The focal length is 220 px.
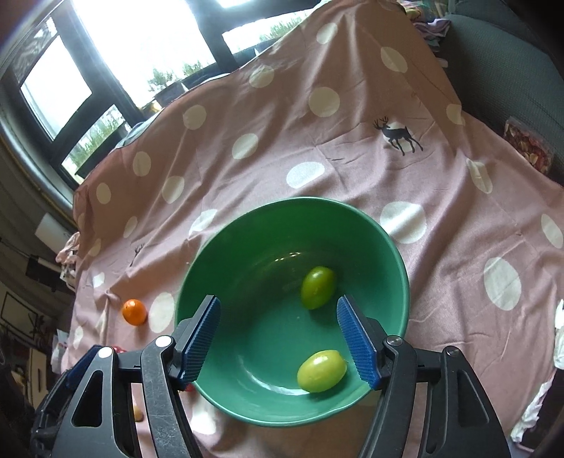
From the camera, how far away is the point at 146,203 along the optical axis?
0.509 meters

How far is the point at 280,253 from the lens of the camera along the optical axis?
0.256 m

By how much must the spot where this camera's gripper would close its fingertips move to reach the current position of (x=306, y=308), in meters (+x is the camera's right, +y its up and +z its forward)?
(0.026, -0.034, 0.092)

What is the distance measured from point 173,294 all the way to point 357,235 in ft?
0.945

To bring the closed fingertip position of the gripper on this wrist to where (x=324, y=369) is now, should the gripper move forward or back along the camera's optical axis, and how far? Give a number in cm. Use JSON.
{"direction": "forward", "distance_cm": 2.6}

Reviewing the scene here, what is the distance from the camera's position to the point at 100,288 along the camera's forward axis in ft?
1.326

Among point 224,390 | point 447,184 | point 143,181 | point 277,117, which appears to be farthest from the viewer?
point 143,181

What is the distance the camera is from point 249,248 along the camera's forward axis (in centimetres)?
24.9

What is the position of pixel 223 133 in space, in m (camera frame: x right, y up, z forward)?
(-0.137, 0.258, 0.460)

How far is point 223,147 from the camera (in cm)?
45.6

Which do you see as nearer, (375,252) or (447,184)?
(375,252)

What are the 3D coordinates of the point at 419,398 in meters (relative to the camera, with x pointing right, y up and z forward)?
(0.125, -0.142, 0.127)

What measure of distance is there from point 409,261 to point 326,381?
15.3cm

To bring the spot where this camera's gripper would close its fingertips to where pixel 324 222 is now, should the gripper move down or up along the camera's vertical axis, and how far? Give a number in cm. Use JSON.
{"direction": "up", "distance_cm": 5.6}

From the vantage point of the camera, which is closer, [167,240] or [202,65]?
[167,240]

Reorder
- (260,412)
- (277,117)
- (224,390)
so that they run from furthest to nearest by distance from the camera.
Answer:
(277,117), (224,390), (260,412)

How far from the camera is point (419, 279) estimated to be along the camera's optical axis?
196 mm

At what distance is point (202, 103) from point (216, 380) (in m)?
0.582

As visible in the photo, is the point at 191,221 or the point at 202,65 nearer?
the point at 191,221

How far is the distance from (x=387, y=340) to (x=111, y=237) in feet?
2.416

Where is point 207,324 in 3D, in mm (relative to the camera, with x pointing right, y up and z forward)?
(-35, -39, 93)

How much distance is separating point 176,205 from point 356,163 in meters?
0.384

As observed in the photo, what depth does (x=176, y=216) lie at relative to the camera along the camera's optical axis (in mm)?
416

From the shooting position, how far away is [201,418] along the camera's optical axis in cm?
17.1

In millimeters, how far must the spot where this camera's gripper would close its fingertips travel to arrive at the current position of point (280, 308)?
116

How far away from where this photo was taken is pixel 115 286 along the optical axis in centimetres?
35.0
